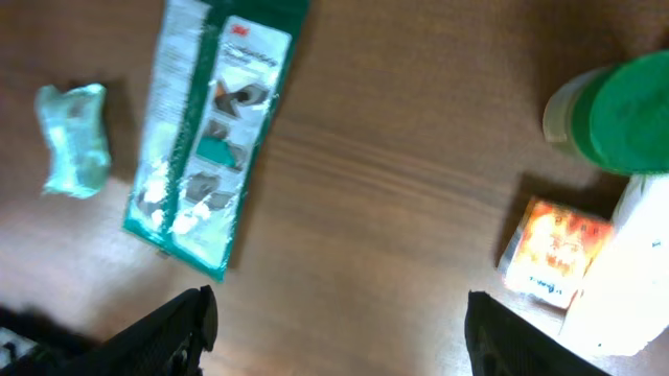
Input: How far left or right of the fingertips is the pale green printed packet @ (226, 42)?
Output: Approximately 9.6cm left.
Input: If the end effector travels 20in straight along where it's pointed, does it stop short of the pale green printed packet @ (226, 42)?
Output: Nope.
